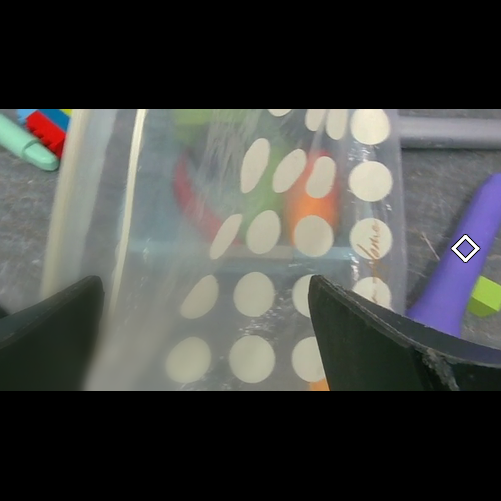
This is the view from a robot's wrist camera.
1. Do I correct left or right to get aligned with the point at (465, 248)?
Should be right.
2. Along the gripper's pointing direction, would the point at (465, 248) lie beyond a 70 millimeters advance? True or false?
True
